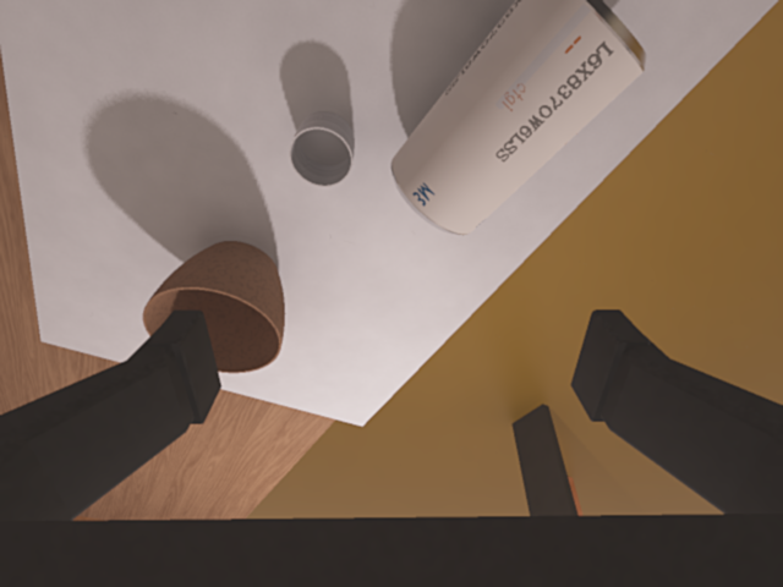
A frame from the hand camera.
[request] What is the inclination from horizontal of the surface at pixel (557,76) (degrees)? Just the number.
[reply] 15
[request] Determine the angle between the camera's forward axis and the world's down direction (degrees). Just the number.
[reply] 45
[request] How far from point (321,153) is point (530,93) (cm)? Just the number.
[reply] 14
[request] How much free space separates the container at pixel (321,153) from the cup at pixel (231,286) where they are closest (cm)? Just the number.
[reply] 8
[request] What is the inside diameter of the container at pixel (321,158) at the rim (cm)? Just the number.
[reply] 4
